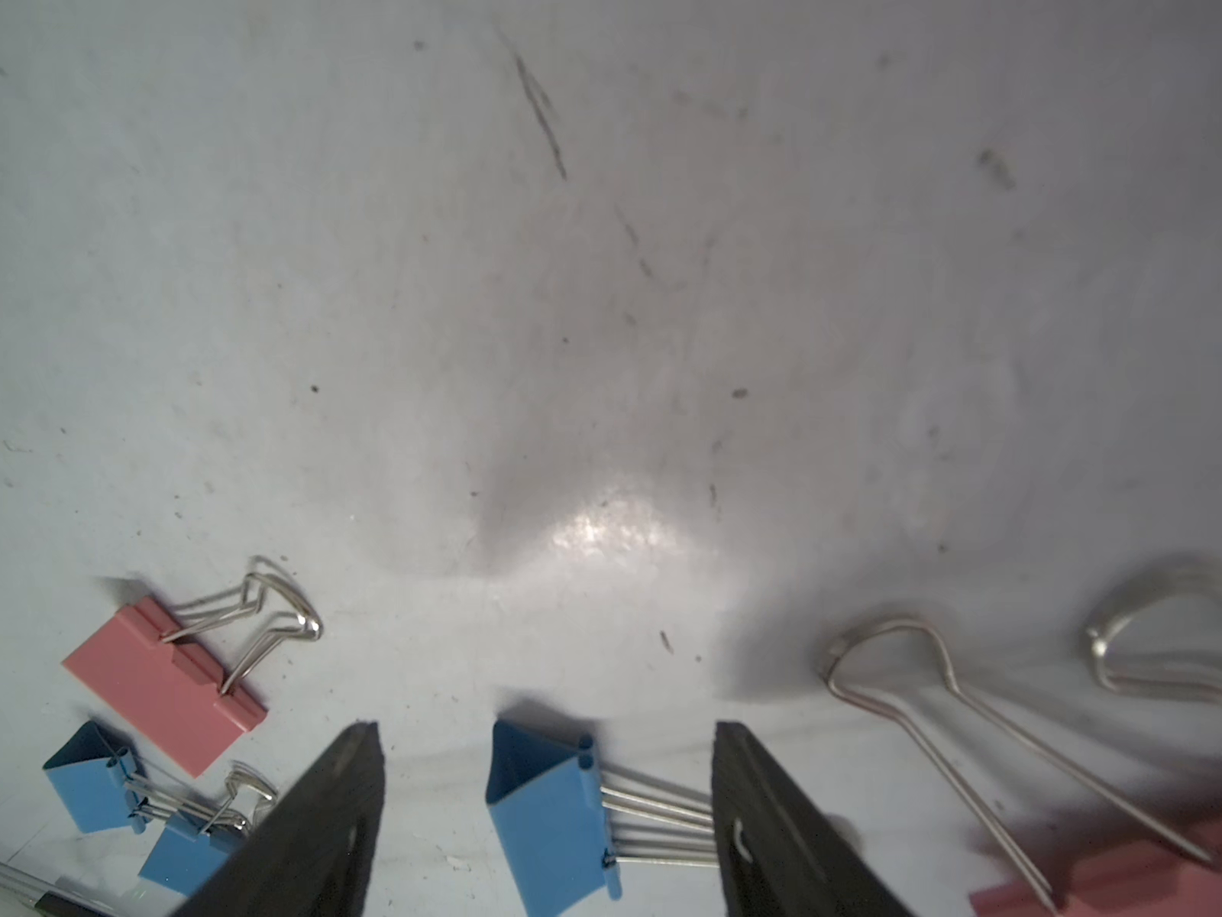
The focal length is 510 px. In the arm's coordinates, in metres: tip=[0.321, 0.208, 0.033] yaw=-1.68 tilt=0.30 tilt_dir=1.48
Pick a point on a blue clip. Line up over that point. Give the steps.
Blue clip: pixel (542, 797)
Spot straight below the gripper: (574, 677)
Offset right in the picture ≈ -0.004 m
Offset up in the picture ≈ -0.028 m
Picture right, in the arm's axes = (cos(yaw), sin(yaw)) = (cos(-1.68), sin(-1.68)) = (-0.109, -0.994)
Picture up, in the arm's axes = (-sin(yaw), cos(yaw)) = (0.994, -0.109)
Move = offset right × picture right + offset up × picture up = -0.004 × (-0.109, -0.994) + (-0.028) × (0.994, -0.109) = (-0.027, 0.007) m
New position = tip + move = (0.321, 0.208) + (-0.027, 0.007) = (0.294, 0.215) m
Distance to move = √((-0.027)² + 0.007²) = 0.028 m
Lined up already (within 0.02 m)? 0.028 ≥ 0.02, so no
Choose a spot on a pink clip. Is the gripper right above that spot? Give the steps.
Pink clip: pixel (1138, 880)
Spot straight below the gripper: (574, 677)
Offset right in the picture ≈ 0.095 m
Offset up in the picture ≈ -0.004 m
Picture right, in the arm's axes = (cos(yaw), sin(yaw)) = (cos(-1.68), sin(-1.68)) = (-0.109, -0.994)
Picture up, in the arm's axes = (-sin(yaw), cos(yaw)) = (0.994, -0.109)
Move = offset right × picture right + offset up × picture up = 0.095 × (-0.109, -0.994) + (-0.004) × (0.994, -0.109) = (-0.014, -0.094) m
New position = tip + move = (0.321, 0.208) + (-0.014, -0.094) = (0.307, 0.114) m
Distance to move = √((-0.014)² + (-0.094)²) = 0.095 m
Lined up (within 0.02 m)? 0.095 ≥ 0.02, so no
